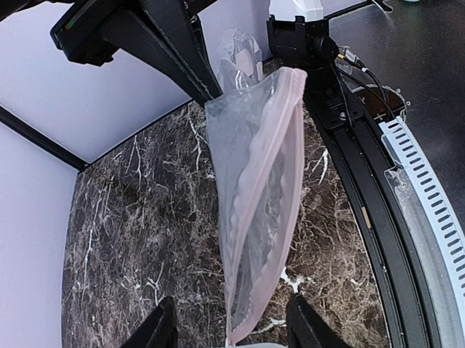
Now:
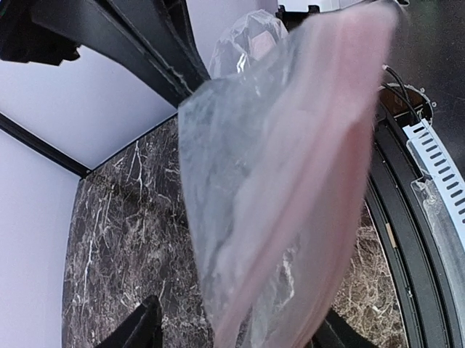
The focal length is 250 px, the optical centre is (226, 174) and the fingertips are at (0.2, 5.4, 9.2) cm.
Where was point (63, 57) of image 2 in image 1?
[105, 60]
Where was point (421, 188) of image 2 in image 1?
[393, 176]
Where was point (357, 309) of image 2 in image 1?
[336, 282]
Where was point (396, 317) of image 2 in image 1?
[372, 289]
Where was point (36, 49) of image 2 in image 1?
[91, 54]
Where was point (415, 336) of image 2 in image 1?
[391, 307]
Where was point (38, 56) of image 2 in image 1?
[91, 59]
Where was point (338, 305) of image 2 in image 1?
[320, 278]
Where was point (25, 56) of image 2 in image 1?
[84, 59]
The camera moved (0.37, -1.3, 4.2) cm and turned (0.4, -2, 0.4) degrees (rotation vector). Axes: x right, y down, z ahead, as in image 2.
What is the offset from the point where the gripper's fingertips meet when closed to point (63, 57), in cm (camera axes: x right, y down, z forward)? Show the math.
In image 1: (105, 60)
Lens distortion: too large to triangulate
Estimated depth ≈ 9.9 cm
Right of the camera ≈ -8.4 cm
Down from the camera ≈ -6.0 cm
Offset = (right, down, depth) - fingertips = (-8.4, -6.0, 9.9) - (0.2, 5.4, 9.2) = (-8.6, -11.4, 0.7) cm
Is that point where the fingertips would close? no
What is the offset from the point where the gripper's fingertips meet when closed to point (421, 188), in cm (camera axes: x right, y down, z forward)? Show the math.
In image 1: (393, 176)
Lens distortion: too large to triangulate
Estimated depth ≈ 22.1 cm
Right of the camera ≈ 22.0 cm
Down from the camera ≈ 1.6 cm
Offset = (right, down, depth) - fingertips = (22.0, 1.6, 22.1) - (0.2, 5.4, 9.2) = (21.8, -3.8, 12.9) cm
Is that point where the fingertips would close? no
